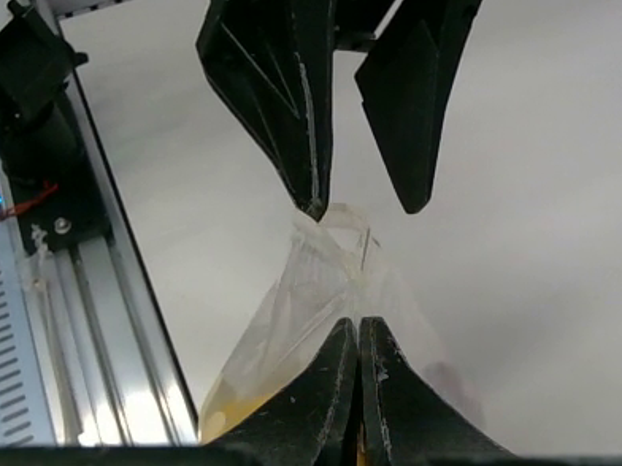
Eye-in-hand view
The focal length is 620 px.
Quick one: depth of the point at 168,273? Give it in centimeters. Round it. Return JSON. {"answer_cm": 52}
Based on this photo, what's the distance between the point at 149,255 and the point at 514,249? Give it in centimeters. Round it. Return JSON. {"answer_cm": 30}
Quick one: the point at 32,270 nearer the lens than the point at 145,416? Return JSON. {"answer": false}
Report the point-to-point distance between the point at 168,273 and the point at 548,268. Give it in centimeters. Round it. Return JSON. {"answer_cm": 31}
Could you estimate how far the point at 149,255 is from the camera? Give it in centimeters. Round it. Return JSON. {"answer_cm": 53}
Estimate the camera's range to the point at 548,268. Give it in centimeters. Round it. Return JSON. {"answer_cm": 48}
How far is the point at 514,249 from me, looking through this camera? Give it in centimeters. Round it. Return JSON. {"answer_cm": 50}
